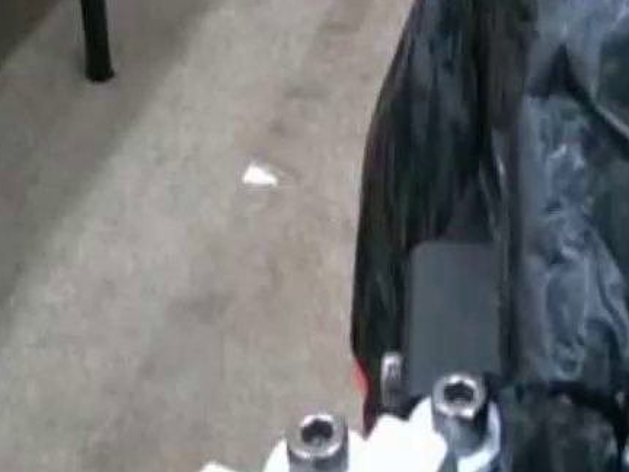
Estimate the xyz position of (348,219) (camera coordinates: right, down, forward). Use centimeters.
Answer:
(3.7, -1.3, 73.9)

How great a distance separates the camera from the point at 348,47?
0.902 meters

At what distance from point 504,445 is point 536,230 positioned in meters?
0.022

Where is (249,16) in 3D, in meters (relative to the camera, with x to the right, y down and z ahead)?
(-0.077, -0.204, 0.906)

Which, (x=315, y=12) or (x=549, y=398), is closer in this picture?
(x=549, y=398)

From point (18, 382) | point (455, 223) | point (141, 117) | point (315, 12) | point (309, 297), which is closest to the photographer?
point (455, 223)

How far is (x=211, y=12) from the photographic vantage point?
2.946 ft

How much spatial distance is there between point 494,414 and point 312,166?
681mm

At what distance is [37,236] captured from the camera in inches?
26.79

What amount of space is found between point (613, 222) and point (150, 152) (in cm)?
69.8

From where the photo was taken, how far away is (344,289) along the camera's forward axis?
0.688 metres

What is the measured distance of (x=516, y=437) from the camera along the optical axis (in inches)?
3.63

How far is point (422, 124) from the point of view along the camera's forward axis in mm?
151

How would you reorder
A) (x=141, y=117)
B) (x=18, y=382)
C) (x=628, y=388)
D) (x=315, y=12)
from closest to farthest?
1. (x=628, y=388)
2. (x=18, y=382)
3. (x=141, y=117)
4. (x=315, y=12)

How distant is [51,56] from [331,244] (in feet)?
1.127

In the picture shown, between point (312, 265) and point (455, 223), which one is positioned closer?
point (455, 223)

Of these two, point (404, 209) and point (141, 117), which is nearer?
point (404, 209)

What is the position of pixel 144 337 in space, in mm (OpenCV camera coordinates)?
(-140, 64, 635)

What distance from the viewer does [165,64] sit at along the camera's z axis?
32.89 inches

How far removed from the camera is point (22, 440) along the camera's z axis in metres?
0.576

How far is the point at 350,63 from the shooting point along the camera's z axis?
883 millimetres

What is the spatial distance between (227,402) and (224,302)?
80mm

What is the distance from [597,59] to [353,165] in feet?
2.270
